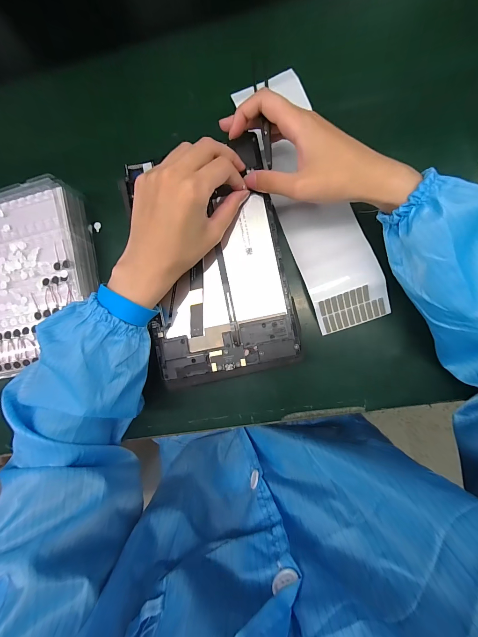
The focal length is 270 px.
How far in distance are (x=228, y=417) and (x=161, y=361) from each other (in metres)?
0.109

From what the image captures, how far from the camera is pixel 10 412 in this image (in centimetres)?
27.2

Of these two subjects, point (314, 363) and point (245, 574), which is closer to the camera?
point (245, 574)

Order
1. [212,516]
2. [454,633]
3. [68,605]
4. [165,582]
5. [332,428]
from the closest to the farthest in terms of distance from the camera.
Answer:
[454,633] → [68,605] → [165,582] → [212,516] → [332,428]

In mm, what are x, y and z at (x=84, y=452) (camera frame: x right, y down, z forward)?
(-161, 140, 280)

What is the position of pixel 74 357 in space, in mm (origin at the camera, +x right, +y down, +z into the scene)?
(-139, 33, 227)

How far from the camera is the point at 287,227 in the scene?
0.322m

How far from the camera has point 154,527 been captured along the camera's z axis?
28.4 cm

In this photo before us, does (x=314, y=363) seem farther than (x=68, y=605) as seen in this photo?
Yes

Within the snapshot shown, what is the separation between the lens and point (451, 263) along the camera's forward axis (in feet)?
0.706

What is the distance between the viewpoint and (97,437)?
0.965 feet

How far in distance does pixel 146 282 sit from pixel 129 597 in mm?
264

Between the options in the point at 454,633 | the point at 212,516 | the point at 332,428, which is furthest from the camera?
the point at 332,428

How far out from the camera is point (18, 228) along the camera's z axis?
32.2 centimetres

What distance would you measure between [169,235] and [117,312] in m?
0.085

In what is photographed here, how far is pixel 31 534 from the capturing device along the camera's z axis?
0.231 metres

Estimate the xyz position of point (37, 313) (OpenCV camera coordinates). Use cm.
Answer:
(-23.9, -0.6, 31.9)

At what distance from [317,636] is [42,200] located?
1.503ft

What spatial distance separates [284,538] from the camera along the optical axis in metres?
0.228

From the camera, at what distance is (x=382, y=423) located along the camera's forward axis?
1012mm

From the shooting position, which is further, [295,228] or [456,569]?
[295,228]

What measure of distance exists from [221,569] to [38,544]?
149mm

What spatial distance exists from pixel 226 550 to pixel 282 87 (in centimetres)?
50.2
